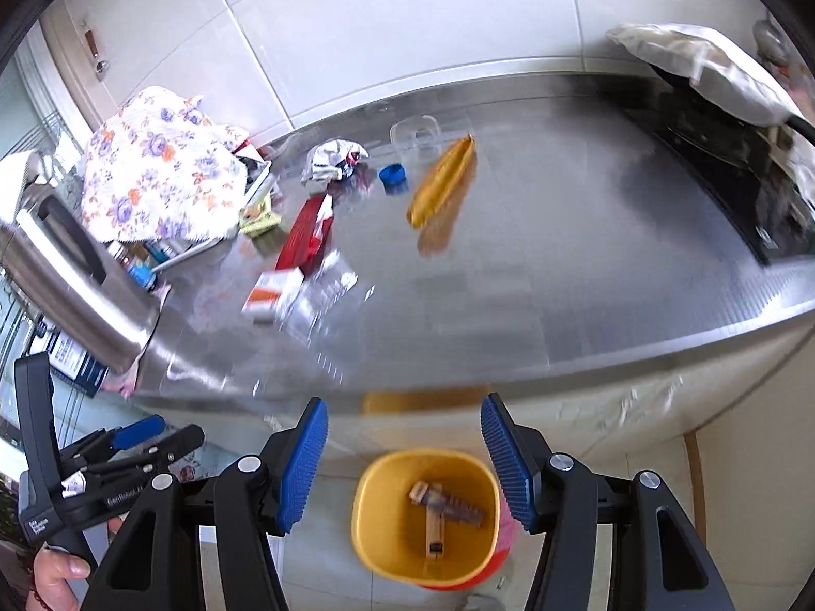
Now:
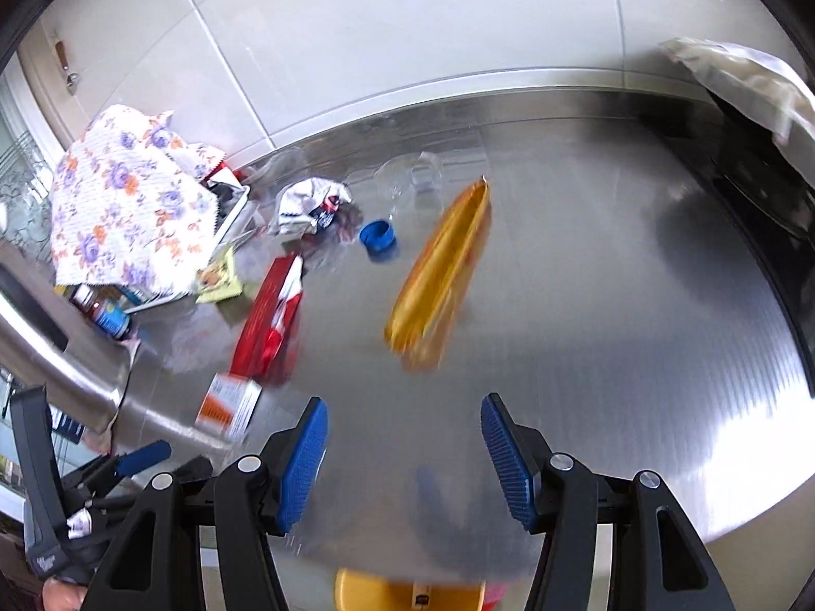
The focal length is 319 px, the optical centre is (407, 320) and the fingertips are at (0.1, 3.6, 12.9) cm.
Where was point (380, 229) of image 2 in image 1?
[394, 168]
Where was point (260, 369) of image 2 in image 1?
[304, 261]
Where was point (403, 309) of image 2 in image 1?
[418, 202]
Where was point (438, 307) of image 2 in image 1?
[442, 208]
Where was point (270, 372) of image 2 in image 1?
[311, 265]
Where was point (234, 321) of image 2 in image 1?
[269, 251]
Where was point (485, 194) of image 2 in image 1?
[471, 144]
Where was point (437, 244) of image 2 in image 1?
[438, 172]
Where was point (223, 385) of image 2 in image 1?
[270, 277]
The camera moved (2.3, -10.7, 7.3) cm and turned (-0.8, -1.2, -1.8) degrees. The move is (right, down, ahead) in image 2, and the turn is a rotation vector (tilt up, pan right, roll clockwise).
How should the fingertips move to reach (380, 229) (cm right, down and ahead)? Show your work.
Same point in image 1: (394, 168)
Lens distortion: too large to triangulate
Depth by eye ≈ 29.6 cm
Right of the camera ≈ -2.6 cm
Down from the camera ≈ -8.7 cm
Offset = (right, down, depth) - fingertips = (-2.6, -8.7, 29.6) - (0.1, 3.6, 12.9) = (-2.7, -12.3, 16.7) cm
If I closed now, would that point be between the fingertips? no
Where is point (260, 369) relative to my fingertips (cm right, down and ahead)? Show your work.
Same point in image 1: (304, 261)
Lens distortion: too large to triangulate
Depth by eye ≈ 23.5 cm
Right of the camera ≈ -11.8 cm
Down from the camera ≈ 3.9 cm
Offset = (right, down, depth) - fingertips = (-11.8, 3.9, 23.5) - (0.1, 3.6, 12.9) = (-11.9, 0.3, 10.6) cm
If I closed now, would that point be between the fingertips? no
